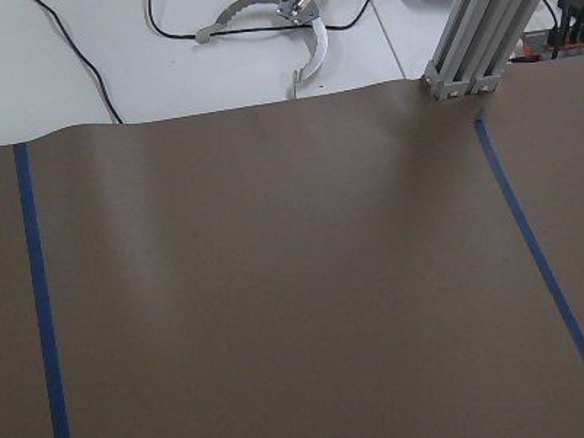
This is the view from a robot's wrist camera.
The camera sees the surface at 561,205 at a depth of 59.6cm.
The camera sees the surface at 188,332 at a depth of 50.8cm.
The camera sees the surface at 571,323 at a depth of 54.0cm.
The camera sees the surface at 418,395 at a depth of 50.0cm.
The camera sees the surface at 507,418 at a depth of 49.7cm.
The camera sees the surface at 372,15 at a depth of 82.7cm.
